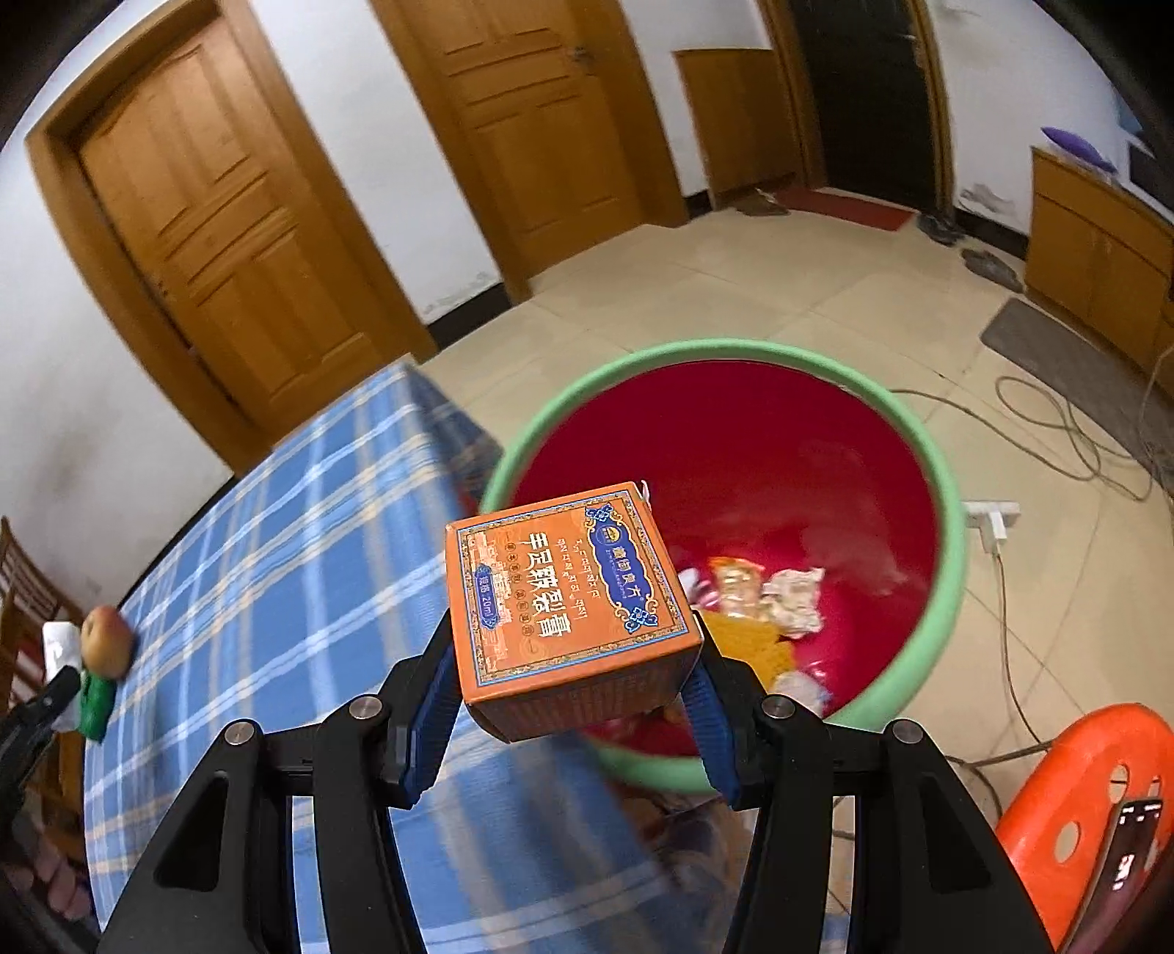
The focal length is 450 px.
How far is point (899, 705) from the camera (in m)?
0.110
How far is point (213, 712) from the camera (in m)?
0.183
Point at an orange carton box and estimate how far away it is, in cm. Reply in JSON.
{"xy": [569, 609], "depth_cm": 8.4}
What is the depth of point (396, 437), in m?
0.283
